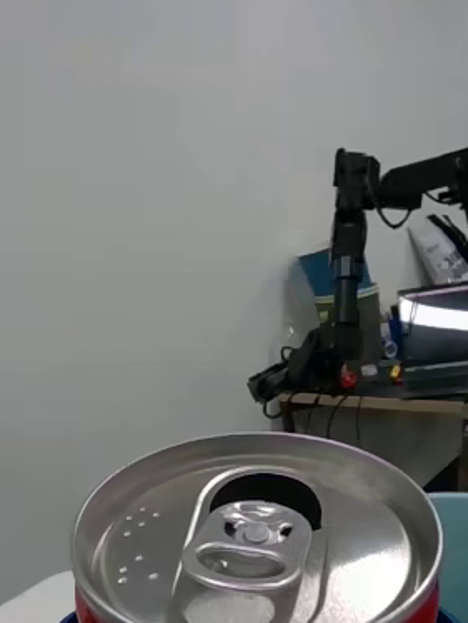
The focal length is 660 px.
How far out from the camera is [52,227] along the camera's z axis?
147.0cm

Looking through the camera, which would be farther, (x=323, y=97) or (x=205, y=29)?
(x=323, y=97)

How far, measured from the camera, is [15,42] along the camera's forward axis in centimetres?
144.1

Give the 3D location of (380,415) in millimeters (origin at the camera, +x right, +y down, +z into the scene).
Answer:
(531, 379, 2336)

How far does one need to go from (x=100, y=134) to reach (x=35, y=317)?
18.02 inches

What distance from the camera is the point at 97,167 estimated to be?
1.558m

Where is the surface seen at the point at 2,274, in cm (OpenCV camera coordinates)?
(-47.8, -7.4, 138.3)

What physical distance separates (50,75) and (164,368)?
70.9 centimetres

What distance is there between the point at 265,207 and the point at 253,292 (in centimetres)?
25.2

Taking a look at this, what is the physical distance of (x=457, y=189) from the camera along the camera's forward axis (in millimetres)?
811

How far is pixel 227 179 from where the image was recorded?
1.837 m

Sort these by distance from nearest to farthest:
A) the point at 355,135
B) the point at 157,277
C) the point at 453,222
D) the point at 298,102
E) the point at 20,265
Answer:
the point at 20,265 → the point at 157,277 → the point at 298,102 → the point at 355,135 → the point at 453,222

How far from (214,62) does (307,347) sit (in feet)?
4.000

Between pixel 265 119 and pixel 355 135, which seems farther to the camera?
pixel 355 135

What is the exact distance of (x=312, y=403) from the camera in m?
1.858

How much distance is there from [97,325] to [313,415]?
0.729m

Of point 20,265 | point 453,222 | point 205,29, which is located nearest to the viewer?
point 20,265

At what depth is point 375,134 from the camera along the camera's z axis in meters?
2.336

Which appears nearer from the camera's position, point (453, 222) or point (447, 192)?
point (447, 192)

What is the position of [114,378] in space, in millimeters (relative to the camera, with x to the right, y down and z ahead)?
(-283, 162, 1554)

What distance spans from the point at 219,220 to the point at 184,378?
0.441 metres

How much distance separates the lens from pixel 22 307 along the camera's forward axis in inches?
55.51

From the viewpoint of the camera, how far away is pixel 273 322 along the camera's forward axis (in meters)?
1.940
